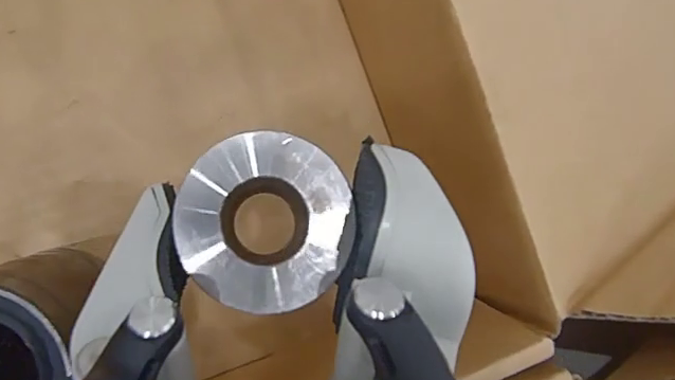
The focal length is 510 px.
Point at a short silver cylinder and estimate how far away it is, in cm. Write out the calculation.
Pixel: (260, 162)
Endpoints: (261, 130), (261, 313)
Size in pixels = 313 - 130 = 183 px
Physical size: about 3.9 cm
Depth = focal length * physical size / size in pixels = 510 * 3.9 / 183 = 10.9 cm
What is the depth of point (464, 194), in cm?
15.7
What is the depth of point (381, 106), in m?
0.193
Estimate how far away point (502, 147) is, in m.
0.133
